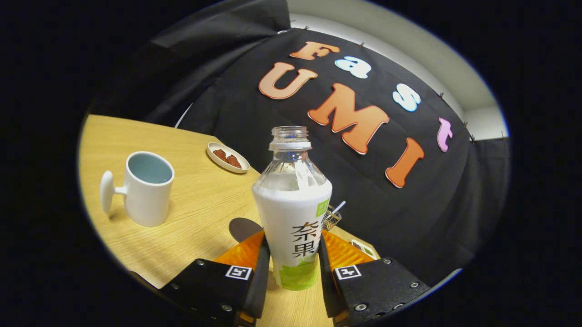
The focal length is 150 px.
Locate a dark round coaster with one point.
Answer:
[243, 228]

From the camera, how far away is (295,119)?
0.615 m

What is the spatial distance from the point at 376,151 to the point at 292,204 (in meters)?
0.622

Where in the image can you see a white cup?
(146, 187)

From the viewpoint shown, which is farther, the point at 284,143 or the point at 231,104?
the point at 231,104

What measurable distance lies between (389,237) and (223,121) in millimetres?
1096

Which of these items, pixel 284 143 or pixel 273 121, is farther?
pixel 273 121

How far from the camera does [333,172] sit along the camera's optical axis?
605 millimetres

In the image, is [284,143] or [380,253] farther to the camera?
[380,253]

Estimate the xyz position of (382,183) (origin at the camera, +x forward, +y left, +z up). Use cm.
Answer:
(57.9, -39.0, -7.0)

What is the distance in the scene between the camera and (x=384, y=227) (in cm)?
58.3

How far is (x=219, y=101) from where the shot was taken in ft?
2.167

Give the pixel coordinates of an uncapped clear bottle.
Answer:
(293, 213)

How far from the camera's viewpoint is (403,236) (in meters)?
0.567

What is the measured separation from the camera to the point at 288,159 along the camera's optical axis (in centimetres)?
9.1

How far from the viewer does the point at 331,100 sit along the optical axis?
58.8 centimetres

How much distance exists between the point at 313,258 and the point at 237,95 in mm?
825

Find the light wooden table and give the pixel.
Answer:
(195, 209)

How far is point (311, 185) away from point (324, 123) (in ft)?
1.890

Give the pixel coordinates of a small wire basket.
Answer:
(332,217)

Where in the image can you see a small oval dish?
(228, 157)

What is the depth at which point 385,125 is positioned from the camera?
56.4 cm

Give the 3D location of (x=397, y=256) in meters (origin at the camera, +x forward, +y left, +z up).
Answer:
(0.576, -0.620, -0.605)
